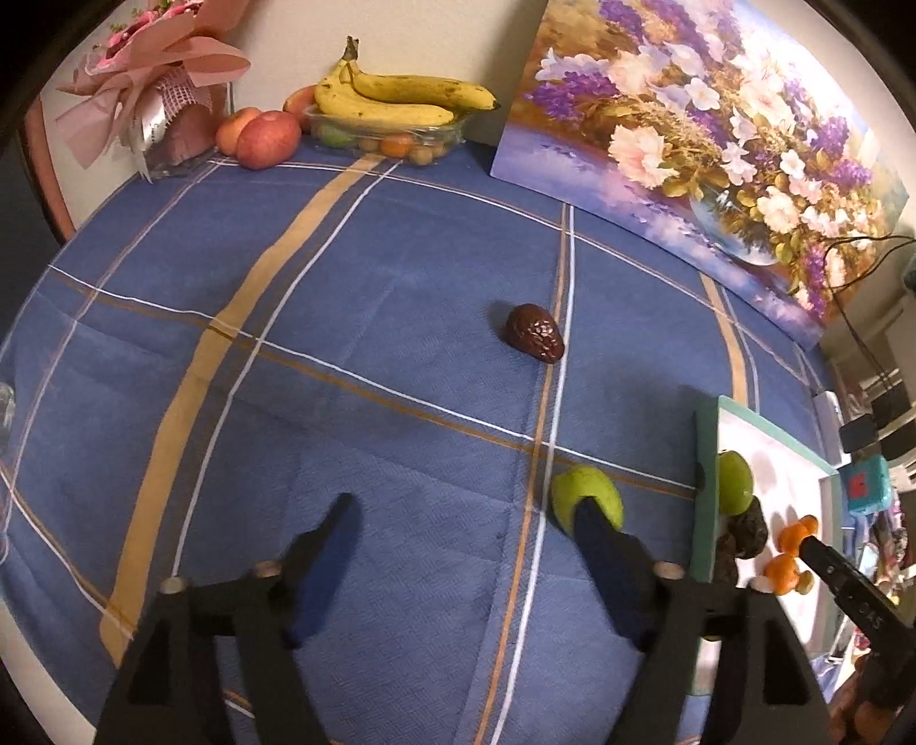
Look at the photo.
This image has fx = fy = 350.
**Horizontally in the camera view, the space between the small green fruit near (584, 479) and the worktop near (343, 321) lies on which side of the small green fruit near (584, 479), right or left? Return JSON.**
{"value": "left"}

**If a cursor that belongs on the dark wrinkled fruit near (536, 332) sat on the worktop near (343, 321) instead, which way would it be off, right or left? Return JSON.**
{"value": "left"}

